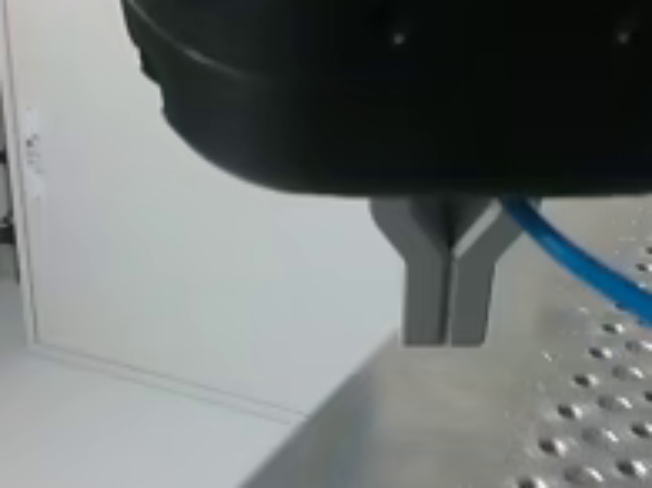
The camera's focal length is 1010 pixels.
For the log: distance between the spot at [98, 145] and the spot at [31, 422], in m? 0.42
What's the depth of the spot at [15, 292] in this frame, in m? 1.91
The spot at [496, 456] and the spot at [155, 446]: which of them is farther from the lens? spot at [155, 446]
